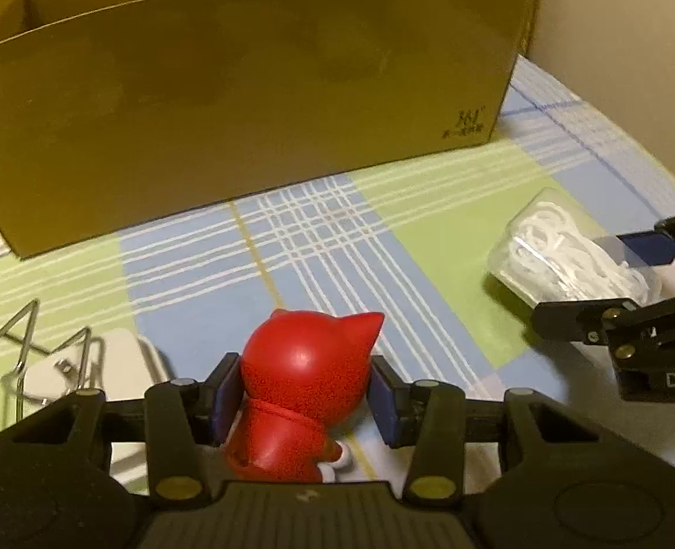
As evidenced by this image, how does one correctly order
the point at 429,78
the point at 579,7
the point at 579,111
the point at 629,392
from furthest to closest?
the point at 579,7 > the point at 579,111 > the point at 429,78 > the point at 629,392

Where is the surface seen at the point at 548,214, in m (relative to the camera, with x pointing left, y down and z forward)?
(-0.108, -0.030, 0.202)

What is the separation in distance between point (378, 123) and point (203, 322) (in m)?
0.15

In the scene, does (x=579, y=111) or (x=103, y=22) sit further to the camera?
(x=579, y=111)

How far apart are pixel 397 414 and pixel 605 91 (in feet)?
3.11

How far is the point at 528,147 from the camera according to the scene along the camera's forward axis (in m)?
0.31

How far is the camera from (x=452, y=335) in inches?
8.10

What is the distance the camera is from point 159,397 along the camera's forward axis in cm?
9.2

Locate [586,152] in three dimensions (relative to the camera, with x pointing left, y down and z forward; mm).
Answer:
(-218, -102, 321)

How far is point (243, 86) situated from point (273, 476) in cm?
16.7

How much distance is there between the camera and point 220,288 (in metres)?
0.21

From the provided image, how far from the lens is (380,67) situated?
0.21 meters

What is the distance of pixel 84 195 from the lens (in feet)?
0.64

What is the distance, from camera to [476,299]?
0.723 feet

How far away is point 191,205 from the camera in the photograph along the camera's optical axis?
237mm

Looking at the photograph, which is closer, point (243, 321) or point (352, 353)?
point (352, 353)

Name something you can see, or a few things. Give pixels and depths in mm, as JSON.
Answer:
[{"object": "checked tablecloth", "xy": [318, 237], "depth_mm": 237}, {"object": "red cat figurine", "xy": [303, 388], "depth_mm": 129}, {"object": "cardboard box", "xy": [213, 97], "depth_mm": 187}]

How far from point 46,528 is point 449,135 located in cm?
29.6
